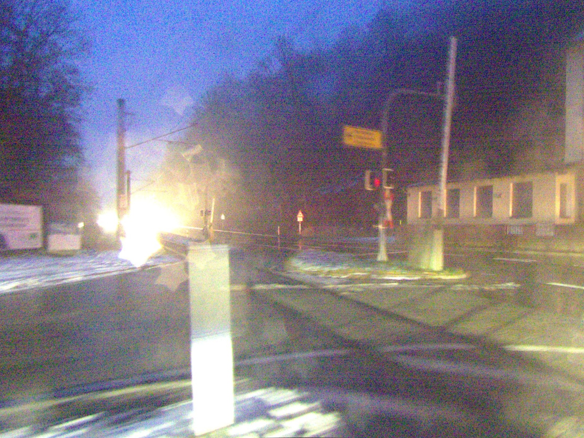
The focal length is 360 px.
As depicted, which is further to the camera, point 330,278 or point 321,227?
point 321,227

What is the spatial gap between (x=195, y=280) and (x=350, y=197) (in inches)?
1488

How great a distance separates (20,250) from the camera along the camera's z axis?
558 inches

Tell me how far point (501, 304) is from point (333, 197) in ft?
92.7

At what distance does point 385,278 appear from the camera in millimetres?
8794

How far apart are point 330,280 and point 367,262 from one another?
1.99 meters

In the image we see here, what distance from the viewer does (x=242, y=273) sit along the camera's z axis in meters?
10.1

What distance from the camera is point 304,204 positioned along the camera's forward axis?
152 feet

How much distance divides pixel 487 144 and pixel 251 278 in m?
31.6

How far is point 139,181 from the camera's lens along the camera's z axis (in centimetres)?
1838

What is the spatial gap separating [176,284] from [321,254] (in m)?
6.76

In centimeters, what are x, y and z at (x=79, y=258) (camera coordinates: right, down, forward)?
(-754, 137, 1310)

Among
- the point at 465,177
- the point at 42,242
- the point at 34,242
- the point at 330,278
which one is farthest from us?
the point at 465,177

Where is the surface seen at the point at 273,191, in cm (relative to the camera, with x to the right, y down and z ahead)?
(-286, -408, 5582)

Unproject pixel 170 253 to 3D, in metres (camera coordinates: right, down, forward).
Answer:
(-5.41, 1.50, 16.24)

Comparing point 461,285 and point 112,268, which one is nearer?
point 461,285

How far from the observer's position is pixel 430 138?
1034 centimetres

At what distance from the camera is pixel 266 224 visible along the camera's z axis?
175 feet

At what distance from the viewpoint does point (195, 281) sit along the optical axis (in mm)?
8897

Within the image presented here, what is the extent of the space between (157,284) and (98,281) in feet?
5.59

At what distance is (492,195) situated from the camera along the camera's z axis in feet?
67.3

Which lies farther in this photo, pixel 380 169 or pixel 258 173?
pixel 258 173

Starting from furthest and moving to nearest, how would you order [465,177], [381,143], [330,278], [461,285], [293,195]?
[293,195] → [465,177] → [381,143] → [330,278] → [461,285]
